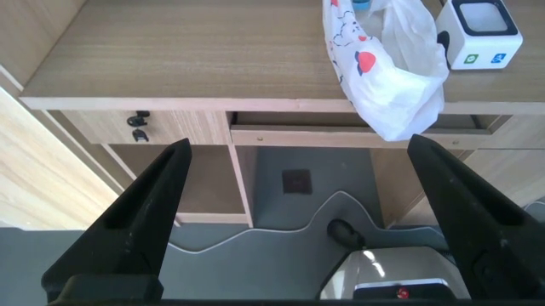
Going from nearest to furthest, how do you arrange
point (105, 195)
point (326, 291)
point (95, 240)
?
1. point (95, 240)
2. point (105, 195)
3. point (326, 291)

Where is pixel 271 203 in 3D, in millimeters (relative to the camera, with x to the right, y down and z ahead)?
(-6, 168, 1101)

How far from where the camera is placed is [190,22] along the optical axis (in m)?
0.551

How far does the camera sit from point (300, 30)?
0.540m

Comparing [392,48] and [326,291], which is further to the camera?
[326,291]

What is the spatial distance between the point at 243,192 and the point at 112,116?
0.405m

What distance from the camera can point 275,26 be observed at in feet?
1.788

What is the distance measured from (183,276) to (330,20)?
2.991ft

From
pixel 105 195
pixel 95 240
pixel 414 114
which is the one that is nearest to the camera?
pixel 95 240

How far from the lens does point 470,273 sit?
89 millimetres

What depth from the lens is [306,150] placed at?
1.235 m

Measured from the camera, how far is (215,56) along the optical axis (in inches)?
19.50

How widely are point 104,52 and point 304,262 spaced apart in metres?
0.843

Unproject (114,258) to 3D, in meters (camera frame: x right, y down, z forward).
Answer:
(-0.041, 0.025, 0.072)

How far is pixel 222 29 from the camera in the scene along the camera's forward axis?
54.0 cm

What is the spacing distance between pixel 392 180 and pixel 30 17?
3.312 ft

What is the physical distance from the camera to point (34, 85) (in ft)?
1.488

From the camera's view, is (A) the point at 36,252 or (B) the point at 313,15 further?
(A) the point at 36,252

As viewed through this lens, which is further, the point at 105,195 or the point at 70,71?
the point at 105,195

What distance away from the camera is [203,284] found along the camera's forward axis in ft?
3.120

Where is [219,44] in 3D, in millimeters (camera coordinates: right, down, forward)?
(-99, -215, 513)

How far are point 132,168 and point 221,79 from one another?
39.2cm

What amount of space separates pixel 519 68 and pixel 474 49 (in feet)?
0.396
